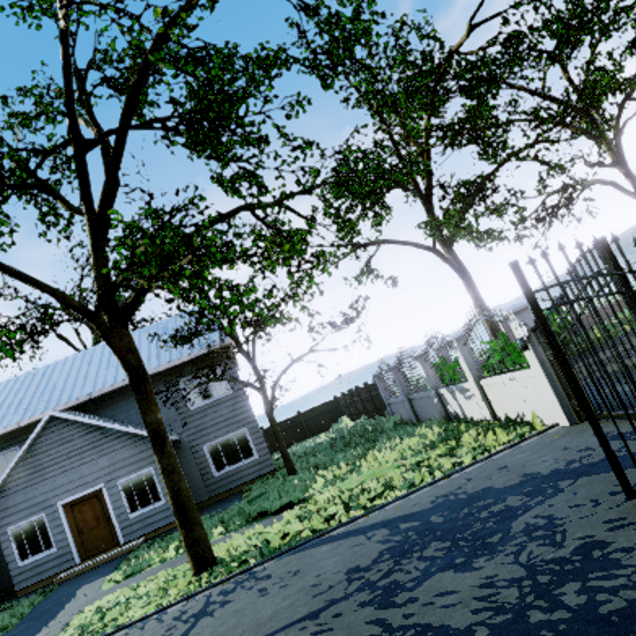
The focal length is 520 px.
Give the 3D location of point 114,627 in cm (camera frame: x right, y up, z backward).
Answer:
(-389, -588, -962)

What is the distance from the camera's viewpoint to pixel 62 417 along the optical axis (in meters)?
18.5

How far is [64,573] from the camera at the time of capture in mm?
17538

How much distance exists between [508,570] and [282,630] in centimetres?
281

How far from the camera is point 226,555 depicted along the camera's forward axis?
434 inches

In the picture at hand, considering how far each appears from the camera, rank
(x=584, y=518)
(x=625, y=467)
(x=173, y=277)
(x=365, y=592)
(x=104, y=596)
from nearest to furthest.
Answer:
(x=584, y=518)
(x=365, y=592)
(x=625, y=467)
(x=173, y=277)
(x=104, y=596)

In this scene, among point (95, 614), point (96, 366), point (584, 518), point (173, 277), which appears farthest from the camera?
point (96, 366)

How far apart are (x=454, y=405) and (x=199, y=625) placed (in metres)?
10.5

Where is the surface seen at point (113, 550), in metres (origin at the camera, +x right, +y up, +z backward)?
(-7.33, -8.29, -18.04)

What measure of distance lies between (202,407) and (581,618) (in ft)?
64.2

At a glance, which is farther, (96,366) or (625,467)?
(96,366)

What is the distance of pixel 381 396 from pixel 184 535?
1441 centimetres

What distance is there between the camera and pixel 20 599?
53.1 feet

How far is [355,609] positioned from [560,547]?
238 centimetres

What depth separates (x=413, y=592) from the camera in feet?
19.1

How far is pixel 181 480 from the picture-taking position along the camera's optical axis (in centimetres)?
1105

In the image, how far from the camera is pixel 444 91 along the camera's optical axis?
2367 centimetres

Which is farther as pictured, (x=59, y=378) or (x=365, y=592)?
(x=59, y=378)

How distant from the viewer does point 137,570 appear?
13.6m

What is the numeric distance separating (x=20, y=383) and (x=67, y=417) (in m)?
8.64

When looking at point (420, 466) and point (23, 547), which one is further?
point (23, 547)

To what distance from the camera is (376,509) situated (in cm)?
1027

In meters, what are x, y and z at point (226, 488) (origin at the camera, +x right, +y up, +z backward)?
(-3.91, -7.26, -21.74)
